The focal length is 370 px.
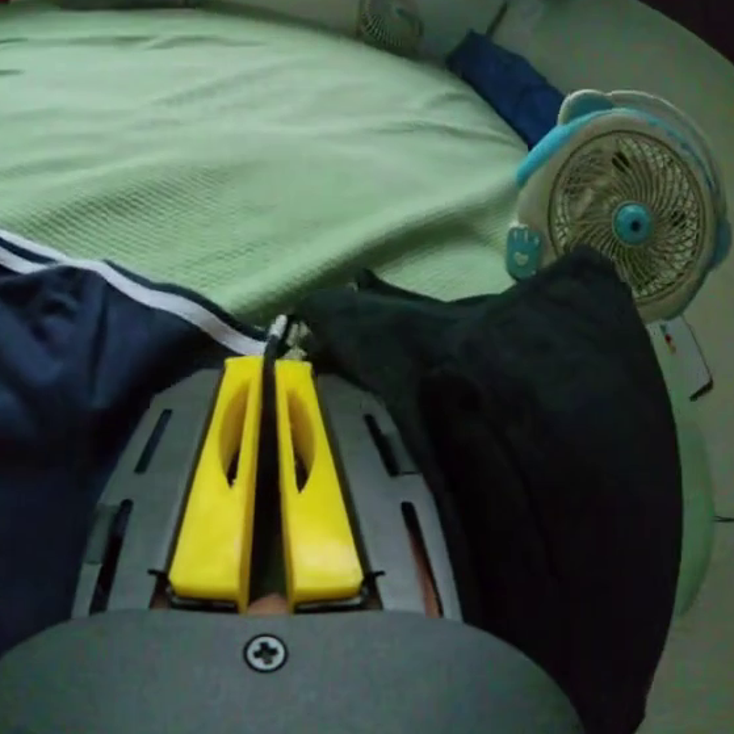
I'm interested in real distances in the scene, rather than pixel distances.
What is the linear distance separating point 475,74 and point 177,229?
1.196 meters

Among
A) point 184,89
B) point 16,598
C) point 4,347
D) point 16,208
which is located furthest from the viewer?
point 184,89

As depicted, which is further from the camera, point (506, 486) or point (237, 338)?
point (237, 338)

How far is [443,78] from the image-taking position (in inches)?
35.08

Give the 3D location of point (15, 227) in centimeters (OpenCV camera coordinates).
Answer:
(-27.3, -11.9, 18.9)

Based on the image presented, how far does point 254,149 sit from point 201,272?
0.193 meters

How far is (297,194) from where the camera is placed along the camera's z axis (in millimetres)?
335

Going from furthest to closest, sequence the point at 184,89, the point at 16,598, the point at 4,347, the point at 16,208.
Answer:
1. the point at 184,89
2. the point at 16,208
3. the point at 4,347
4. the point at 16,598

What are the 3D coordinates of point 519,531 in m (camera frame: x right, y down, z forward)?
(0.061, 0.061, 0.130)

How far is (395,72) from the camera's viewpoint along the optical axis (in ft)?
2.424

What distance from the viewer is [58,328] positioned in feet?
0.552

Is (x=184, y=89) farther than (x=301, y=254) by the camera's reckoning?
Yes

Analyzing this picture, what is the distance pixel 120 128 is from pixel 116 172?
0.101 metres

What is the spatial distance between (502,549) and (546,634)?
4.4 cm

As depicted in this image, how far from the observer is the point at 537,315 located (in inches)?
7.86

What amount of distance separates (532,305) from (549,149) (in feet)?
0.966

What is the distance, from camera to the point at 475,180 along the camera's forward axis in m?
0.485

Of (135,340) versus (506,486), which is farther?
(135,340)

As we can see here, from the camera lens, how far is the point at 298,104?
46.1 centimetres

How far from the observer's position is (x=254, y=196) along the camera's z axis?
1.016ft

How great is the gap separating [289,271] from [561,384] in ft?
0.622

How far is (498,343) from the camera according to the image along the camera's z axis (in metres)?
0.178

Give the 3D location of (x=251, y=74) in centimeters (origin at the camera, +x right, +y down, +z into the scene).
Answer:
(-16.2, -49.0, 47.5)
